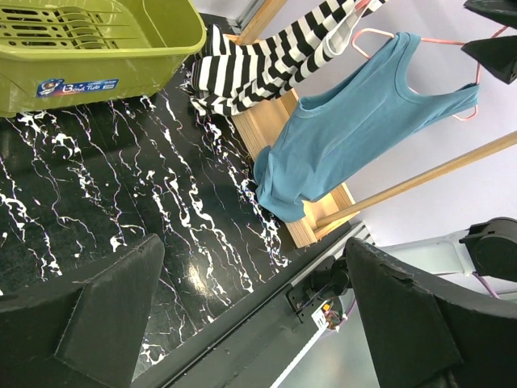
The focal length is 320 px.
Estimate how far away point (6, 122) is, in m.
0.469
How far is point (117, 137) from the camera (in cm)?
57.1
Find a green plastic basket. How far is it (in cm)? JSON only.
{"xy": [70, 52], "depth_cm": 38.9}
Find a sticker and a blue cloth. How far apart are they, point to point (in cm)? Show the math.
Sticker: at (52, 88), depth ≈ 44.2 cm
Blue cloth: at (340, 128), depth ≈ 62.0 cm
Gap across the image ≈ 45.3 cm
Depth gap = 62.0 - 44.2 = 17.8 cm
Distance = sqrt(gap across the image^2 + depth gap^2) = sqrt(45.3^2 + 17.8^2) = 48.7 cm
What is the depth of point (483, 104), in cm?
69.5
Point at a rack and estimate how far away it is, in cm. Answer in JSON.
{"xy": [259, 125], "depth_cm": 82.6}
